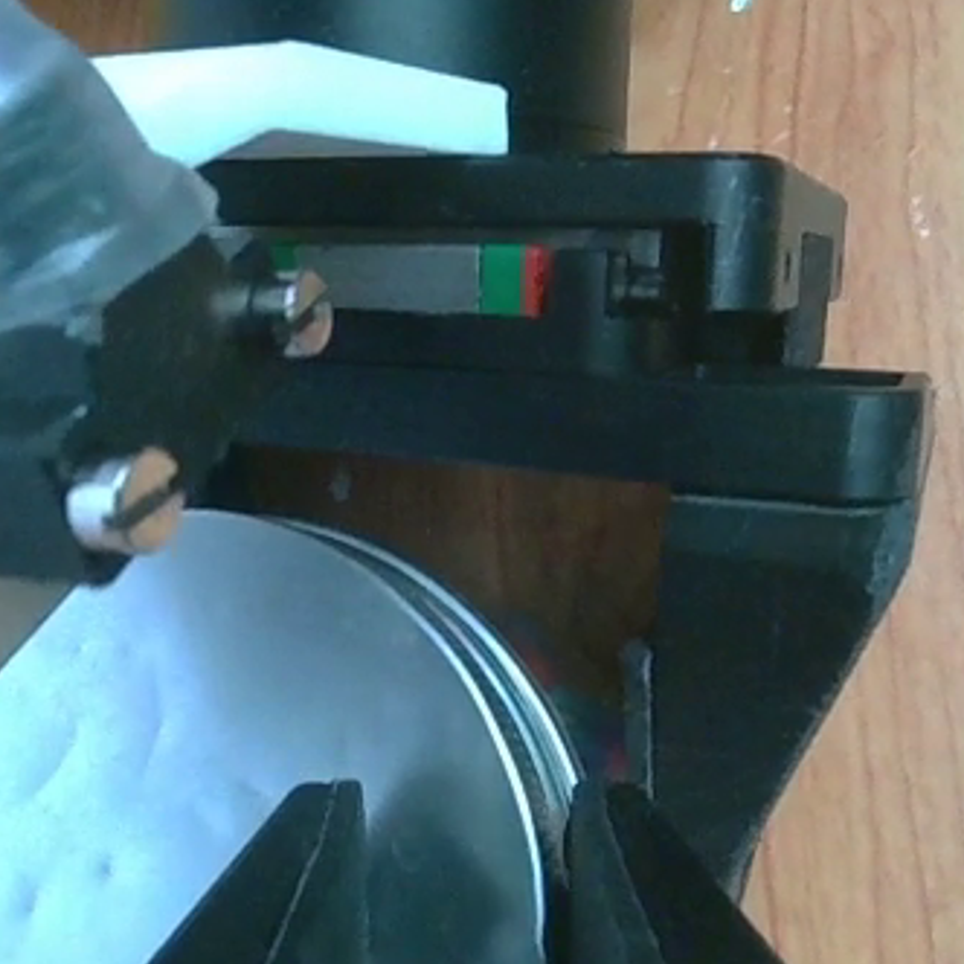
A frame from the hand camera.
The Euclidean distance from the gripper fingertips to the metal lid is 2.8 cm.
